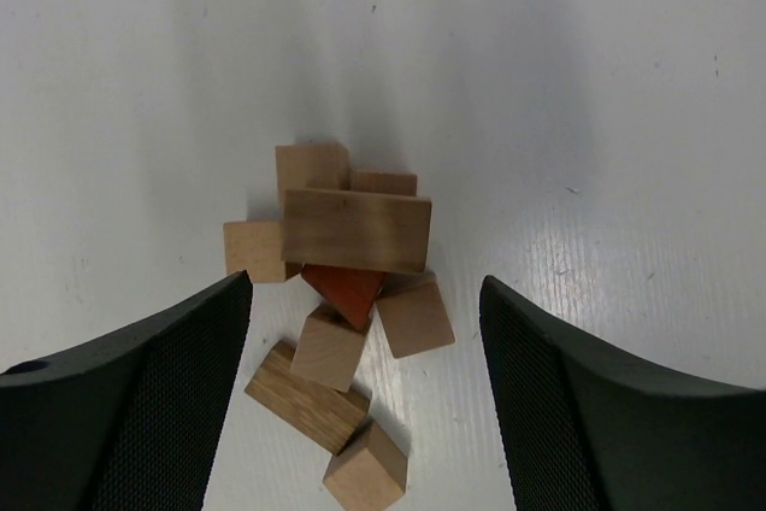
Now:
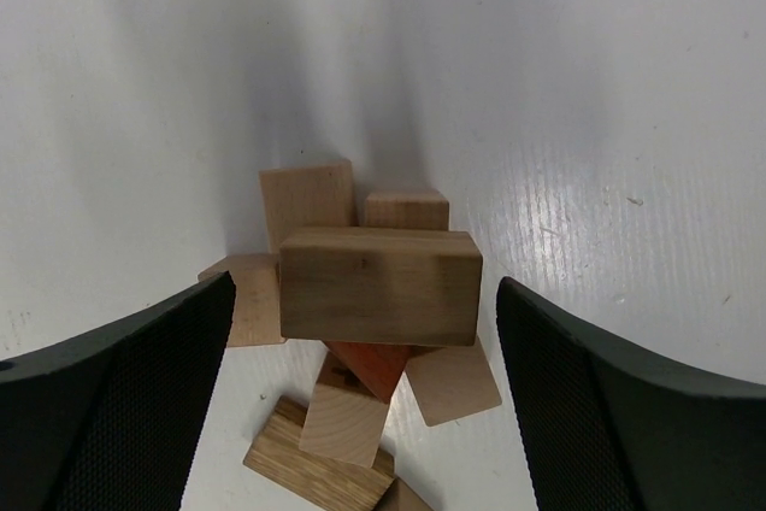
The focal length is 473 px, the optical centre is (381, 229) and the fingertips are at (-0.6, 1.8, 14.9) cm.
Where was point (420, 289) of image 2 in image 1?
[386, 226]
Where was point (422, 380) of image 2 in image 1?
[391, 318]
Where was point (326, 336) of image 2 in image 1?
[314, 260]
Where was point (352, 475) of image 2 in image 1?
[332, 406]
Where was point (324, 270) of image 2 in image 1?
[315, 208]
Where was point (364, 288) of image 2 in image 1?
[344, 223]
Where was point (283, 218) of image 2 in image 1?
[291, 182]
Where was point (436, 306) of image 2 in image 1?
[397, 239]
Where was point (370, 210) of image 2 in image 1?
[357, 179]
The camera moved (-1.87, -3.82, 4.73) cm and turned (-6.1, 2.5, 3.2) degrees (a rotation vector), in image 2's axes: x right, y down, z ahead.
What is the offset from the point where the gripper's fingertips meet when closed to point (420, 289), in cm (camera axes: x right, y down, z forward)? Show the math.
In image 1: (386, 226)
Lens distortion: small
Without the rotation = (386, 226) rotated by (6.1, -2.5, -3.2) degrees = (364, 176)
Shift in y = 176 - 289 = -113 px
Pixels from centre = 176 - 229 = -53 px
Depth = (focal length * move down - pixels from centre * move ahead) / shift = (473 * (-3.82) - (-53) * 4.73) / (-113) = (-1806.86 - (-250.69)) / (-113) = -1556.17 / (-113) = 13.8 cm
Right of the camera = (x - centre x) * depth / focal length = (420 - 381) * 13.8 / 473 = 1.1 cm
Down from the camera = (y - centre y) * depth / focal length = (289 - 229) * 13.8 / 473 = 1.8 cm
From the fingertips = (right, down, depth) - fingertips = (1.1, 1.8, 13.8) - (-0.6, 1.8, 14.9) = (1.7, 0.0, -1.1) cm
Is that point where the fingertips would close? yes
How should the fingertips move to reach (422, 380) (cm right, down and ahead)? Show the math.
In image 1: (391, 318)
Lens distortion: small
Without the rotation = (391, 318) rotated by (6.1, -2.5, -3.2) degrees = (374, 267)
Shift in y = 267 - 380 = -113 px
Pixels from centre = 267 - 229 = 38 px
Depth = (focal length * move down - pixels from centre * move ahead) / shift = (473 * (-3.82) - 38 * 4.73) / (-113) = (-1806.86 - 179.74) / (-113) = -1986.6 / (-113) = 17.6 cm
Right of the camera = (x - centre x) * depth / focal length = (422 - 381) * 17.6 / 473 = 1.5 cm
Down from the camera = (y - centre y) * depth / focal length = (380 - 229) * 17.6 / 473 = 5.6 cm
From the fingertips = (right, down, depth) - fingertips = (1.5, 5.6, 17.6) - (-0.6, 1.8, 14.9) = (2.1, 3.8, 2.7) cm
Is that point where the fingertips would close? no
